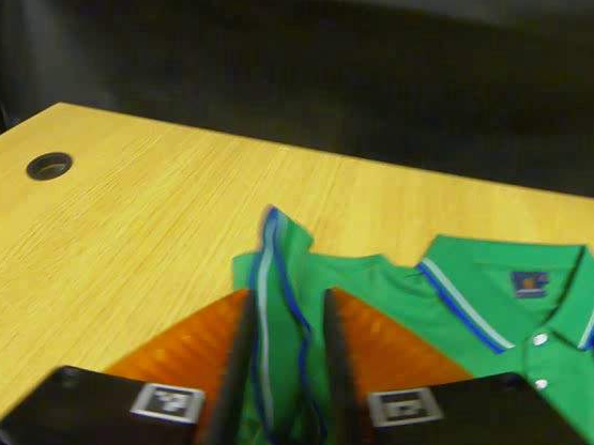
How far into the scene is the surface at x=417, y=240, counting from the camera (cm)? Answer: 25.0cm.
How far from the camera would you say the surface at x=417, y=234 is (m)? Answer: 0.255m.
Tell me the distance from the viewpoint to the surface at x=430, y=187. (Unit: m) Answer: 0.301m.
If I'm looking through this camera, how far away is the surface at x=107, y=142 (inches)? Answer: 12.5in.
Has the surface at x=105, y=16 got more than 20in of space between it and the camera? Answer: No.
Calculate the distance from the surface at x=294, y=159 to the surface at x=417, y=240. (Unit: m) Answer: 0.143m.
